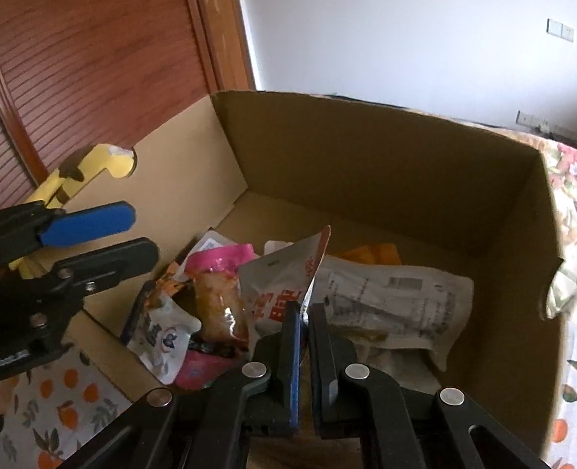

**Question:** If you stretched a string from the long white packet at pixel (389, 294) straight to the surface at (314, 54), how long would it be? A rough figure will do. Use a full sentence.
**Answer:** The distance separating the long white packet at pixel (389, 294) and the surface at (314, 54) is roughly 1920 mm.

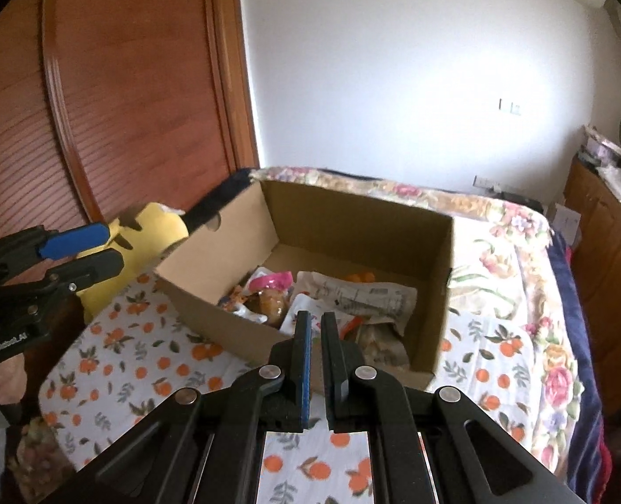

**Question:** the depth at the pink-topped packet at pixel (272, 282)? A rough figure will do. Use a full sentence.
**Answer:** The distance between the lens and the pink-topped packet at pixel (272, 282) is 362 mm.

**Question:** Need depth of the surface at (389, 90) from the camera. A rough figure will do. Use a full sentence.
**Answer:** The camera is separated from the surface at (389, 90) by 1533 mm.

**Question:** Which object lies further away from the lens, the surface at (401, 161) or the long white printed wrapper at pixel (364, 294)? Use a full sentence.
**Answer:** Checking the surface at (401, 161) against the long white printed wrapper at pixel (364, 294), the farther from the camera turns out to be the surface at (401, 161).

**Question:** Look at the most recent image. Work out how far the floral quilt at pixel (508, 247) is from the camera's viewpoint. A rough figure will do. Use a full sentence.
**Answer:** The camera is separated from the floral quilt at pixel (508, 247) by 821 mm.

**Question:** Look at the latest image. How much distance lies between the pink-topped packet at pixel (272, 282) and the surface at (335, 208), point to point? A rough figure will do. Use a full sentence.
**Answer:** As the crow flies, the pink-topped packet at pixel (272, 282) to the surface at (335, 208) is 142 mm.

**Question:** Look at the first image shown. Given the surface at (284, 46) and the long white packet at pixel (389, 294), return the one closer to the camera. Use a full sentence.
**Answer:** Of the surface at (284, 46) and the long white packet at pixel (389, 294), nearest the camera position is the long white packet at pixel (389, 294).

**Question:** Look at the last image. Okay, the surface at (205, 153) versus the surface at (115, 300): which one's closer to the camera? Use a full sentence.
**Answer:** Measured from the camera, the closer of the surface at (205, 153) and the surface at (115, 300) is the surface at (115, 300).

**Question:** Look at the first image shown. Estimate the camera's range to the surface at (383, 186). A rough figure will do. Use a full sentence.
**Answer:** The camera is separated from the surface at (383, 186) by 250 mm.

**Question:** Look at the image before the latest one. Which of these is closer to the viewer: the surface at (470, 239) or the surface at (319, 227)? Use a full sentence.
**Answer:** From the camera's viewpoint, the closer of the surface at (470, 239) and the surface at (319, 227) is the surface at (470, 239).

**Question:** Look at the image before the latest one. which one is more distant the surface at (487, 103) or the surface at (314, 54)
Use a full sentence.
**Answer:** In terms of distance to the camera, between the surface at (487, 103) and the surface at (314, 54) the larger belongs to the surface at (314, 54).

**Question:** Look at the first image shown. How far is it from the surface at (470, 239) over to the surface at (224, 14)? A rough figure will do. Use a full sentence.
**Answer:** The Euclidean distance from the surface at (470, 239) to the surface at (224, 14) measures 1940 mm.

